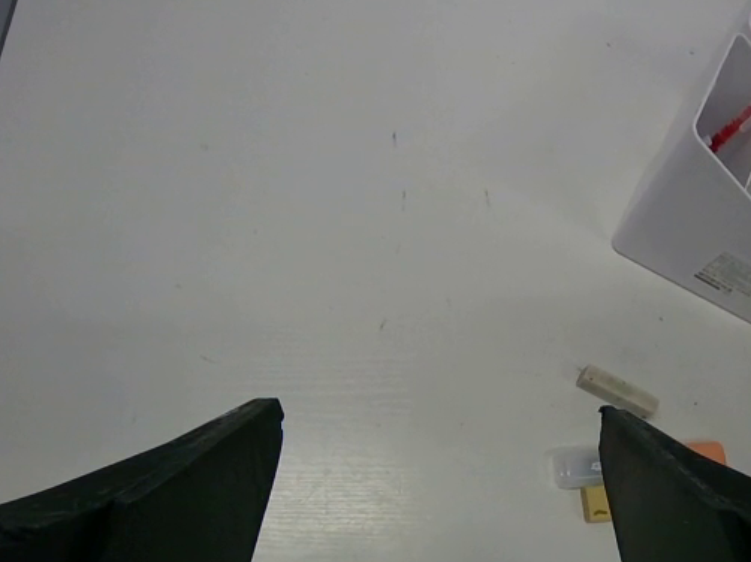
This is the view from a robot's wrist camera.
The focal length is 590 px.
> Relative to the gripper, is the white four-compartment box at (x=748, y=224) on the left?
No.
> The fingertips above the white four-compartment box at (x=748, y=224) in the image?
No.
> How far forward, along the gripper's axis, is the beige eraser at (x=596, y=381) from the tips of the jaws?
Around 15.4cm.
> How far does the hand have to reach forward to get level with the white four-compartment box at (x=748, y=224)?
Around 21.1cm.
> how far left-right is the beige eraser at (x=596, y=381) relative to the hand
Right: 9.6cm.
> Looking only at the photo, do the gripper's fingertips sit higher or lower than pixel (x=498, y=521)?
Higher.
